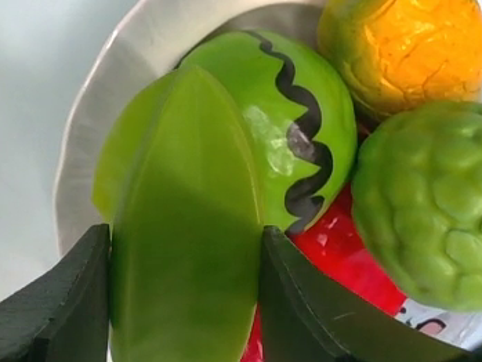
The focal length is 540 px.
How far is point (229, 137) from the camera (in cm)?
13.2
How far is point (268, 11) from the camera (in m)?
0.214
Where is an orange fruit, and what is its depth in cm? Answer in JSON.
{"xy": [406, 33], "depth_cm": 18.7}
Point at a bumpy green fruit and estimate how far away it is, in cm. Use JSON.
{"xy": [468, 199], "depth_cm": 16.0}
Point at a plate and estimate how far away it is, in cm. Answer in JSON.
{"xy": [173, 6], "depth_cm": 18.5}
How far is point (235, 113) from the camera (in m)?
0.134
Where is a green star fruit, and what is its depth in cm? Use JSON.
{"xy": [185, 187], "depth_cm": 13.1}
